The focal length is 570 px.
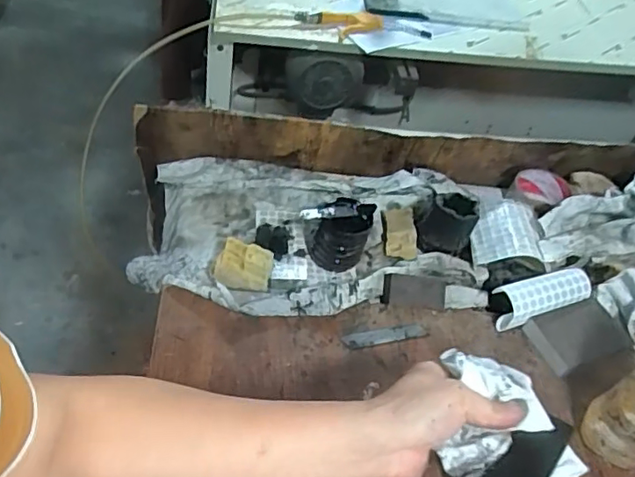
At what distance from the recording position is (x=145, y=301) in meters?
1.595

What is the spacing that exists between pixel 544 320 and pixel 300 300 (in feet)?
0.919

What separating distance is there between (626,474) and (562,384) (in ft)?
0.334

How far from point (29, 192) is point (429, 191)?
1621 mm

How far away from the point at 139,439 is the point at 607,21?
130.2 cm

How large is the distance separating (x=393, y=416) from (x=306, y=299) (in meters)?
0.286

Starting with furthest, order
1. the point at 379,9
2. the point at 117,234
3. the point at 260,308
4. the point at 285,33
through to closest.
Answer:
1. the point at 117,234
2. the point at 379,9
3. the point at 285,33
4. the point at 260,308

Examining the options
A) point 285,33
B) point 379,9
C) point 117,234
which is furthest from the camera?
point 117,234

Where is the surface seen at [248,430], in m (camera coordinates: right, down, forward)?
(-0.045, 0.123, 0.354)

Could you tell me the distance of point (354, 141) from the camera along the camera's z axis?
31.61 inches

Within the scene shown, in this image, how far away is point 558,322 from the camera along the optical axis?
27.01 inches

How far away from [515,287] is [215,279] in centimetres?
34.1

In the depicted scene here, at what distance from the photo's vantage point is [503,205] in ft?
2.588

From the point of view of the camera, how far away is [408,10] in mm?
1197

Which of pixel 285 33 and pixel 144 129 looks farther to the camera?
pixel 285 33

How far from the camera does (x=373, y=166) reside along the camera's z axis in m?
0.845

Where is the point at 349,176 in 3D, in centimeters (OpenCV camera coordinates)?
(4.5, -9.1, 85.6)

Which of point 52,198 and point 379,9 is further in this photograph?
point 52,198

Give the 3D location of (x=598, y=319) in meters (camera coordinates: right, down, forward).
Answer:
(0.323, 0.096, 0.704)

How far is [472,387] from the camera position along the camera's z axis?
0.414 metres

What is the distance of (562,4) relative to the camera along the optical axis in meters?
1.302

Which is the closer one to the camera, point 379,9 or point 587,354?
point 587,354

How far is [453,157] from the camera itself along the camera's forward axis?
83.4 centimetres
